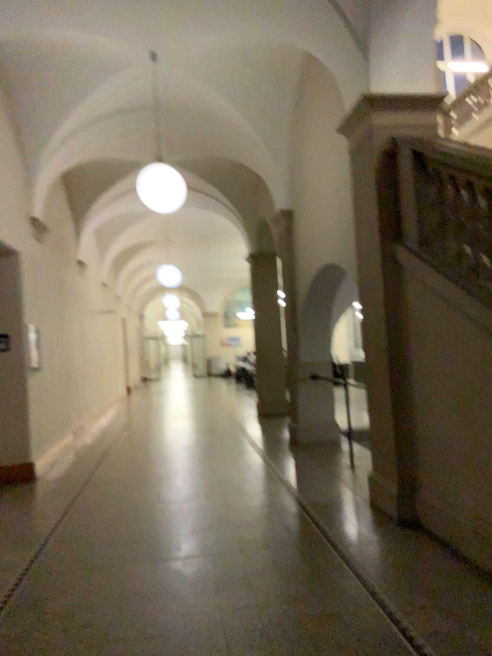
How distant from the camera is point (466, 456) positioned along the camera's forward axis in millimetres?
3416

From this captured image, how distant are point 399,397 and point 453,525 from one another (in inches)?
40.1

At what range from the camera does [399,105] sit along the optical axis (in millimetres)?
4328

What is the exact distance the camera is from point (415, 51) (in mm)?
4301

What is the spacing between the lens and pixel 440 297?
3.67 meters

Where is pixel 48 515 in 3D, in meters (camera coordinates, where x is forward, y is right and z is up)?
(4.77, -1.70, -1.68)

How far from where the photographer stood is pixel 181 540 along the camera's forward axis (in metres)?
4.06

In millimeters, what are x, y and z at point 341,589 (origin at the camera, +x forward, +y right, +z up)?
(3145, 549, -1536)

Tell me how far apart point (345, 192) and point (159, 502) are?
10.8 feet

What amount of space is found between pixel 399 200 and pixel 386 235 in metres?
0.30

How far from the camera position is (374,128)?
177 inches

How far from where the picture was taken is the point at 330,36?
4668mm

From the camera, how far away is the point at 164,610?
3021 millimetres

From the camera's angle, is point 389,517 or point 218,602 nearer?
point 218,602

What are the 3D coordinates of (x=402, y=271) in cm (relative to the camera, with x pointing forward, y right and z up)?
(420, 120, 38)

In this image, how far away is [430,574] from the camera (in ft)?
10.8

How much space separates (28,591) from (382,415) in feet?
9.01

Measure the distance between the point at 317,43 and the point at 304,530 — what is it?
4.02 meters

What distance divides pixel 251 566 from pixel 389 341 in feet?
6.44
